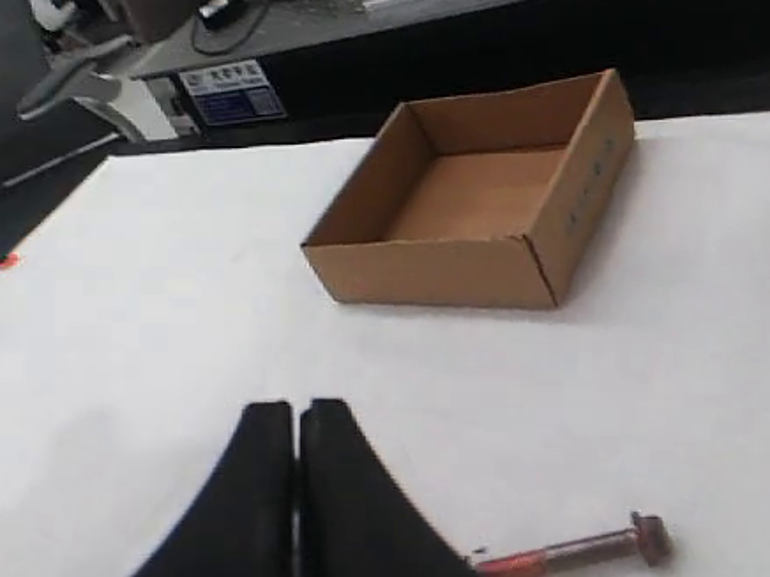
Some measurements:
Question: Estimate the cardboard box near (475, 200)'s real width, not how big it looks in the image.
1) 35.5 cm
2) 17.8 cm
Answer: 2

Question: Please compute the straight-line distance between the cardboard box near (475, 200) and the copper bolt near (647, 539).
1) 74.0 cm
2) 27.1 cm
3) 44.8 cm
Answer: 2

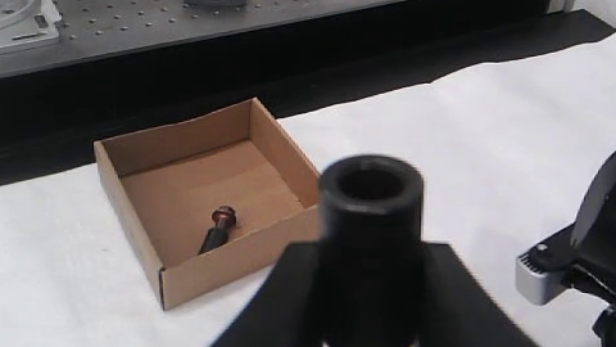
Question: Estimate the box near (166, 176)'s real width, not how big it looks in the image.
1) 24.1 cm
2) 37.7 cm
3) 15.4 cm
Answer: 3

